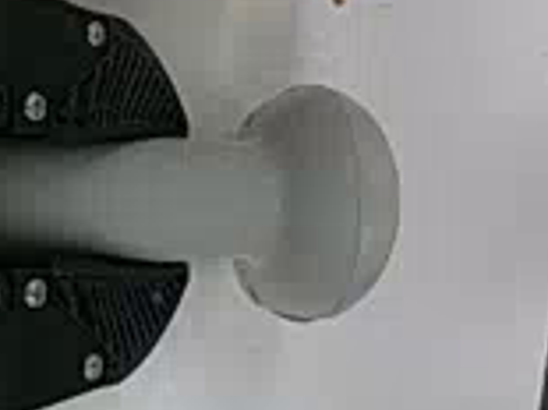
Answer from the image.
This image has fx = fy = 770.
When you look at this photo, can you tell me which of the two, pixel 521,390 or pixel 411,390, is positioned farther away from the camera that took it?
Pixel 521,390
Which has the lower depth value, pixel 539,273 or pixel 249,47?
Pixel 249,47
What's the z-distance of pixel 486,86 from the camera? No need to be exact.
39 cm
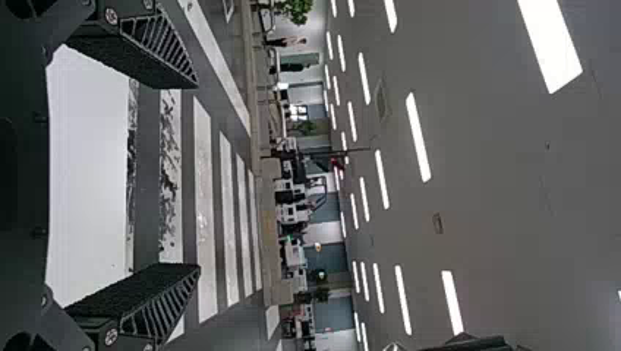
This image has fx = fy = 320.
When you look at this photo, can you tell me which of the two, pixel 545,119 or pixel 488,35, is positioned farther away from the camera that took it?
Pixel 488,35
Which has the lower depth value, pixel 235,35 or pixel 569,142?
Pixel 569,142
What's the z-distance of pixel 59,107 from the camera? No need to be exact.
45 cm
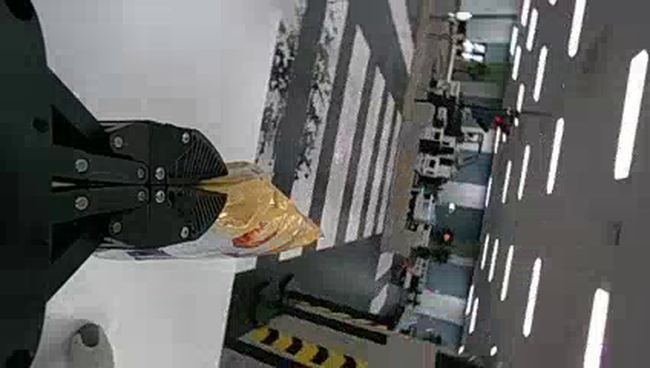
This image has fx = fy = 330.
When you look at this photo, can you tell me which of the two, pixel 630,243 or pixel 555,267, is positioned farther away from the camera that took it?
Pixel 555,267
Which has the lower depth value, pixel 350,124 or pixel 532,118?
Pixel 350,124
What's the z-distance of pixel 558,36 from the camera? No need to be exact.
688 cm
